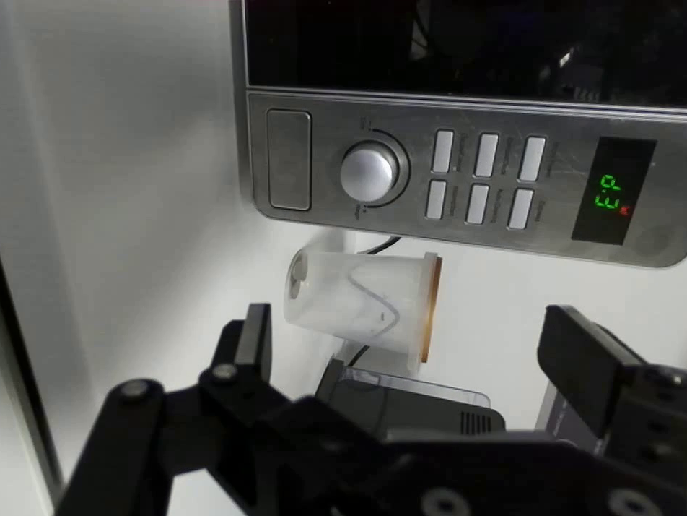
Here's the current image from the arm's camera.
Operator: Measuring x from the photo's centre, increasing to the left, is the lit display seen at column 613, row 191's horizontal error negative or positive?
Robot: negative
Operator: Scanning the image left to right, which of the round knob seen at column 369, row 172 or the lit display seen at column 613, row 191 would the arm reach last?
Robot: the lit display
